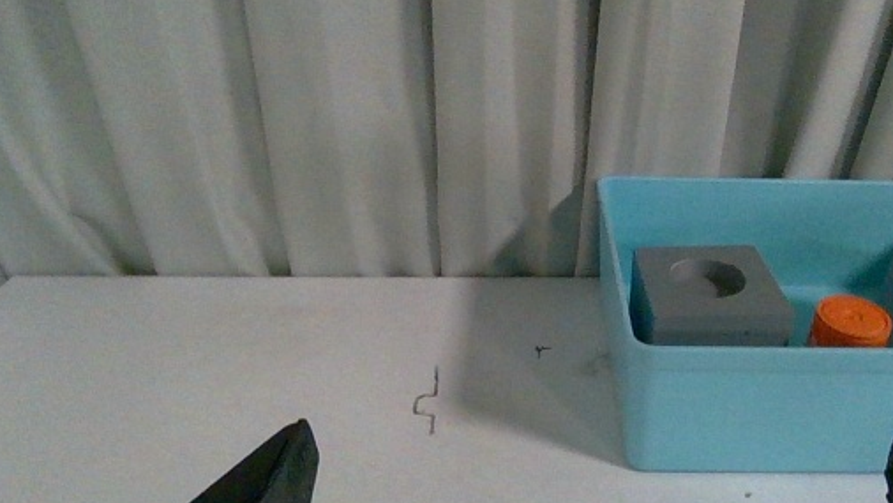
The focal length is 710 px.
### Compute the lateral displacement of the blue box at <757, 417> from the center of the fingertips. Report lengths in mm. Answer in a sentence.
The arm's lateral step to align the jaws with the blue box at <757, 417> is 129 mm right.

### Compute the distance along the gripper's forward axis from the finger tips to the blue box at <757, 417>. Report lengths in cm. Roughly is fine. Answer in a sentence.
Along the tool axis, the blue box at <757, 417> sits beyond the tool tip by 24 cm.

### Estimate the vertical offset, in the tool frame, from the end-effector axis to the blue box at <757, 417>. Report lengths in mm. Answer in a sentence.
The TCP, moving up or down in the gripper frame to center on the blue box at <757, 417>, needs to go 204 mm down.

